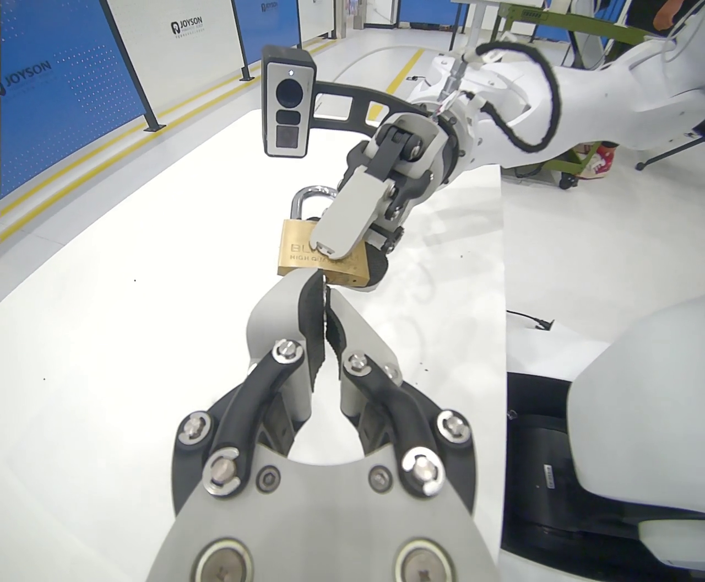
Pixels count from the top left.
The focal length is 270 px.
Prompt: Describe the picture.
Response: A robot gripper in the foreground reaches toward a brass padlock held by another robot arm's gripper above a white table.

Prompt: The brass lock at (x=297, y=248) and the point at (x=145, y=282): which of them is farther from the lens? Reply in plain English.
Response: As for the brass lock at (x=297, y=248) and the point at (x=145, y=282), the farther away is the point at (x=145, y=282).

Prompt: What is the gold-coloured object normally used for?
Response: It is used to lock things such as doors, gates or boxes shut.

